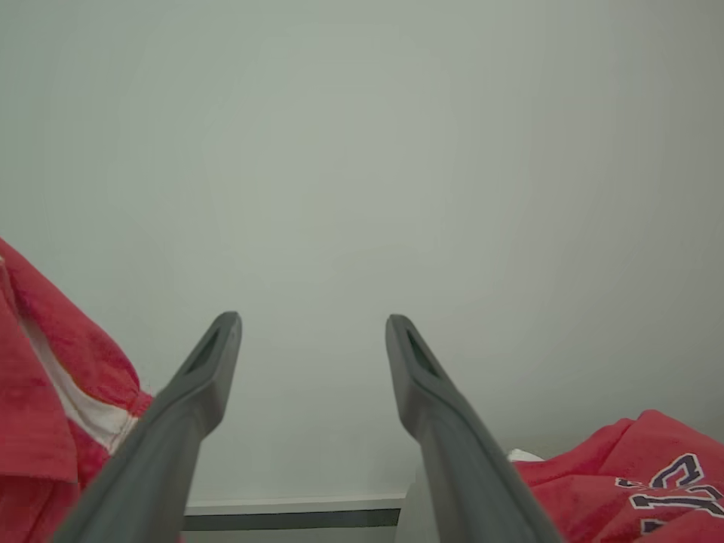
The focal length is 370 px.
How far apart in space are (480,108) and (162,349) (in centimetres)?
69.4

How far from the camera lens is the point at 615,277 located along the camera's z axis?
2.257 ft

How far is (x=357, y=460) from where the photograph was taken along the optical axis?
2.301ft

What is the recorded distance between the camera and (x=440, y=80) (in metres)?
0.63

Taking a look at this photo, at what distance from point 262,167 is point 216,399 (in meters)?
0.59

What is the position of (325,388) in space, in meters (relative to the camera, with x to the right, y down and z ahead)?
(-0.070, 0.221, 0.677)

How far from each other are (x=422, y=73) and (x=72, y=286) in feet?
2.34

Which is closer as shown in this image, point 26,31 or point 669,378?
point 26,31

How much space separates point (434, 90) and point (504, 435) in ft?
2.08

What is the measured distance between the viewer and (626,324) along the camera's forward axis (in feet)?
2.30

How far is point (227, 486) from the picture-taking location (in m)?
0.69

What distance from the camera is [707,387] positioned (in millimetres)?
729

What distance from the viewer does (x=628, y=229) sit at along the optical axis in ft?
2.22

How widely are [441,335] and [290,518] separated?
1.592 feet

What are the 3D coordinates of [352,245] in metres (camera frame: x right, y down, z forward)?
(-0.019, -0.045, 0.649)

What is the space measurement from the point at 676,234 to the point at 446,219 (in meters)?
0.40

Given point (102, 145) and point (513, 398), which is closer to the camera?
point (102, 145)

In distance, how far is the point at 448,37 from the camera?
61.8 cm

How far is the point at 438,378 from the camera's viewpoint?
3.26 inches

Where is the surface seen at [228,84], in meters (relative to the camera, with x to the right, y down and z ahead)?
(-0.220, -0.306, 0.602)
